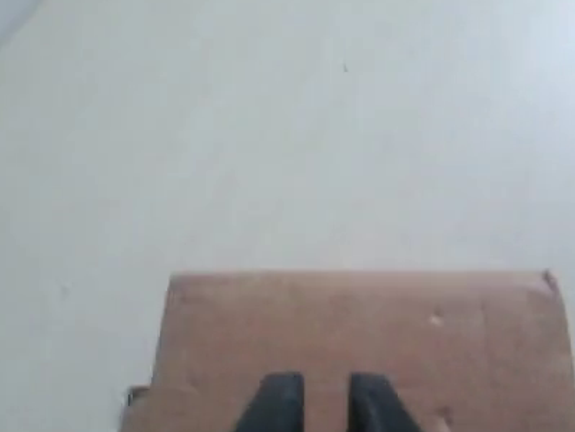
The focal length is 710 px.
From the viewpoint of this photo, the spot at pixel (415,15) is 44.3cm away.
The picture puts the spot at pixel (574,164) at a depth of 36.8cm.
The spot at pixel (497,66) lies at roughly 41.1cm from the camera.
